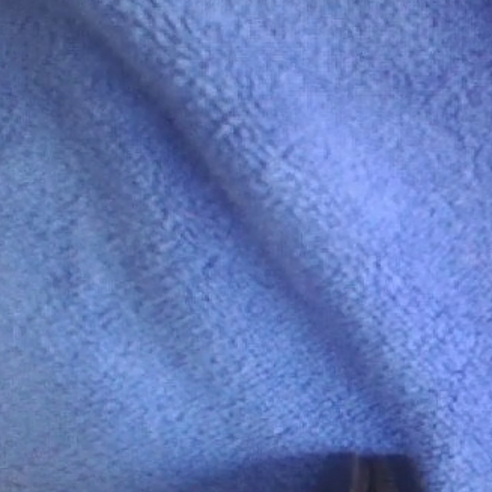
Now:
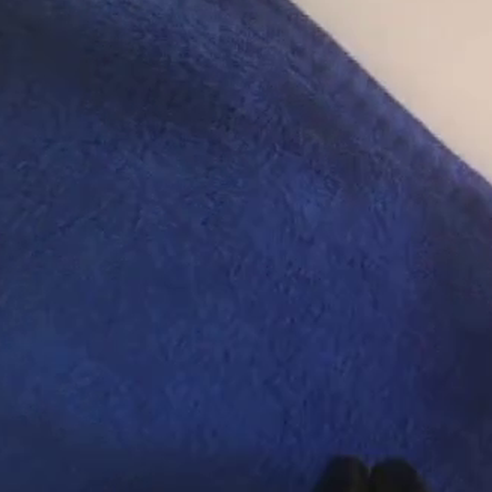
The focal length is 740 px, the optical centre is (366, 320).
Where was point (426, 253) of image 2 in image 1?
out of view
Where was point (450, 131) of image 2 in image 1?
out of view
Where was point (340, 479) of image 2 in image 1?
on the gripper
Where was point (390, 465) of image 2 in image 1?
on the gripper
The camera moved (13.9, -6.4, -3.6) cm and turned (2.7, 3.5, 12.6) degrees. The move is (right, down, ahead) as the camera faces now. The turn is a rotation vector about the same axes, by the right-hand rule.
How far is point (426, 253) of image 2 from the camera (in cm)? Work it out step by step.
Match in image 1: out of view, so can't triangulate
Depth by eye ~ 15.1 cm
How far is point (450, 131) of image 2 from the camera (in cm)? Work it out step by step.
Match in image 1: out of view, so can't triangulate
Depth by eye ~ 14.9 cm
